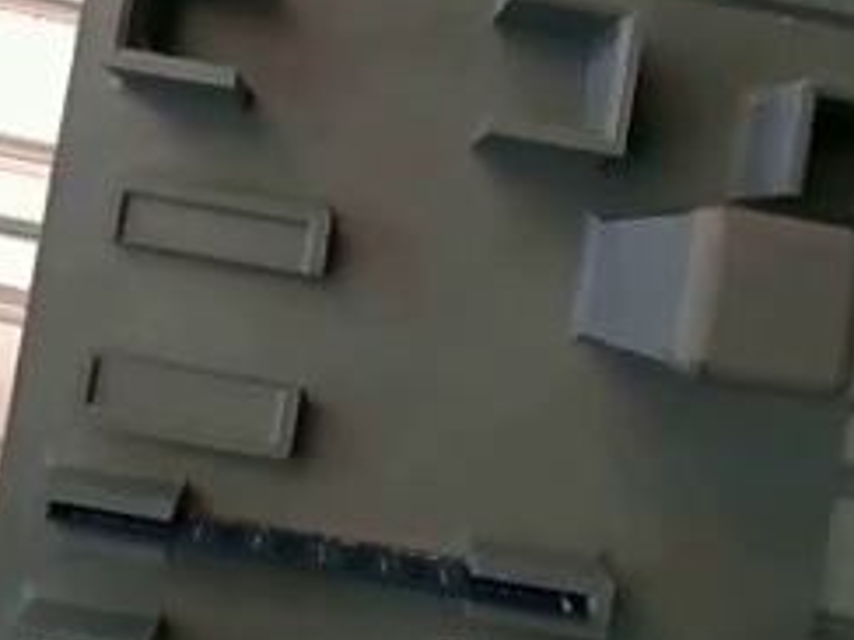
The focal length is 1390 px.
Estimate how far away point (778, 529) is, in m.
0.365
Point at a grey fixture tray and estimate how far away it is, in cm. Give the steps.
Pixel: (446, 299)
Opposite edges: (34, 288), (841, 423)
Size in the image = sqrt((841 - 34)**2 + (423 - 288)**2) = 818 px
True size ~ 21.6 cm
Distance from the camera = focal length * true size / size in the image = 1390 * 21.6 / 818 = 36.7 cm
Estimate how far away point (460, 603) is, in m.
0.362
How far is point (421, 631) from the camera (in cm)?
36.3
